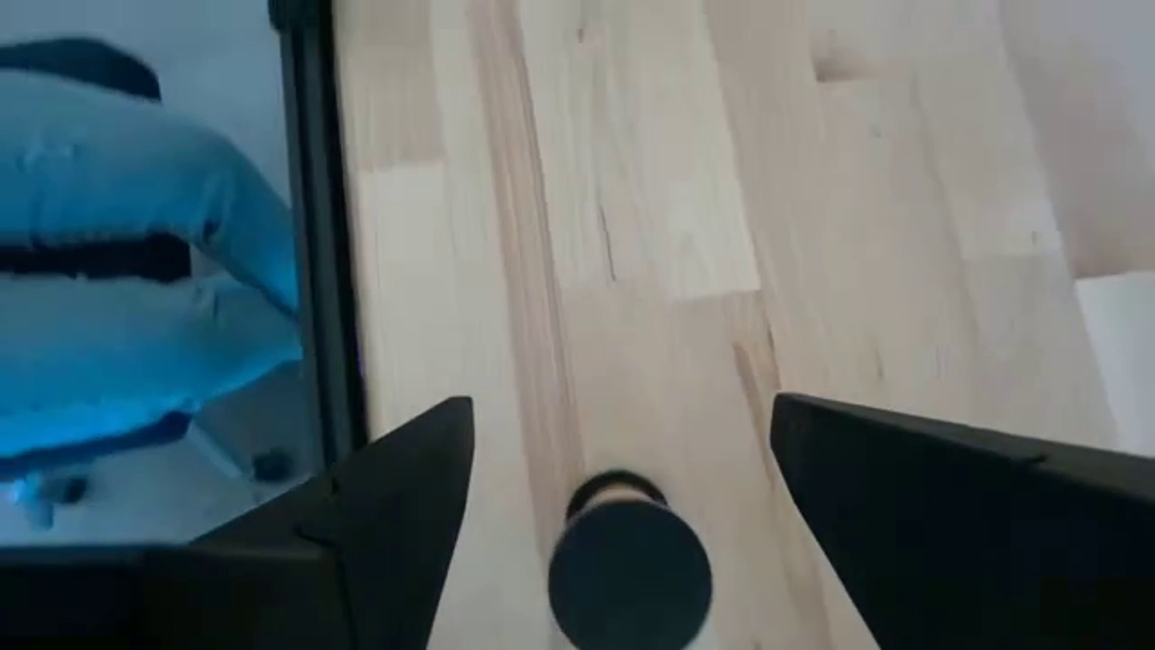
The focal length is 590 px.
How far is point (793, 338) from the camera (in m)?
0.27
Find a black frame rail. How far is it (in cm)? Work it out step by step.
Pixel: (311, 217)
Opposite edges: (299, 233), (349, 228)
Span in pixels = sqrt((349 - 299)**2 + (233 - 228)**2) = 50 px
True span ~ 2.3 cm
Distance from the camera = focal length * true span / span in pixels = 590 * 2.3 / 50 = 27.1 cm
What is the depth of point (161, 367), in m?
0.62
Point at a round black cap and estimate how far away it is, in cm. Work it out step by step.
Pixel: (630, 569)
Opposite edges: (551, 559), (708, 559)
Span in pixels = 708 - 551 = 157 px
True span ~ 4.4 cm
Distance from the camera = focal length * true span / span in pixels = 590 * 4.4 / 157 = 16.5 cm
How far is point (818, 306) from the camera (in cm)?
27.1
